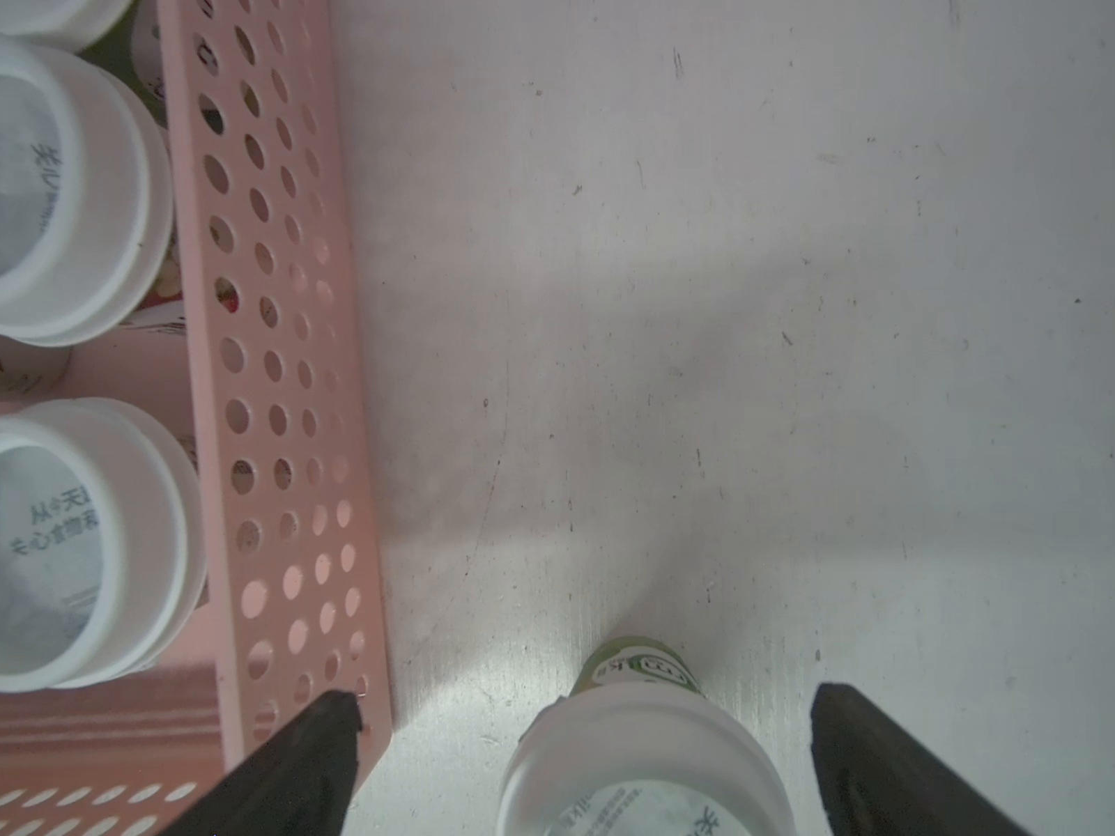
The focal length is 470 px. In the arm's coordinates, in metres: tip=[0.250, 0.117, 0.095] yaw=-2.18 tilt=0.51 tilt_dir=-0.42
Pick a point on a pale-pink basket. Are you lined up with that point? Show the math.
Pale-pink basket: at (91, 761)
Spot straight below the gripper: (588, 588)
Error right in the picture: about -0.205 m
Error up in the picture: about -0.071 m
Picture right, in the arm's axes = (cos(yaw), sin(yaw)) = (cos(-2.18), sin(-2.18)) = (-0.572, -0.820)
Picture up, in the arm's axes = (-sin(yaw), cos(yaw)) = (0.820, -0.572)
Move = error right * picture right + error up * picture up = -0.205 * (-0.572, -0.820) + (-0.071) * (0.820, -0.572) = (0.059, 0.209) m
Goal = tip + move = (0.250, 0.117) + (0.059, 0.209) = (0.309, 0.326) m
Distance to move = sqrt(0.059^2 + 0.209^2) = 0.217 m
Lined up (within 0.02 m)? 0.217 >= 0.02, so no
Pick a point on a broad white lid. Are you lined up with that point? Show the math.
Broad white lid: at (63, 24)
Spot straight below the gripper: (588, 588)
Error right in the picture: about -0.139 m
Error up in the picture: about 0.153 m
Picture right, in the arm's axes = (cos(yaw), sin(yaw)) = (cos(-2.18), sin(-2.18)) = (-0.572, -0.820)
Picture up, in the arm's axes = (-sin(yaw), cos(yaw)) = (0.820, -0.572)
Move = error right * picture right + error up * picture up = -0.139 * (-0.572, -0.820) + 0.153 * (0.820, -0.572) = (0.205, 0.026) m
Goal = tip + move = (0.250, 0.117) + (0.205, 0.026) = (0.455, 0.143) m
Distance to move = sqrt(0.205^2 + 0.026^2) = 0.207 m
Lined up (within 0.02 m)? 0.207 >= 0.02, so no
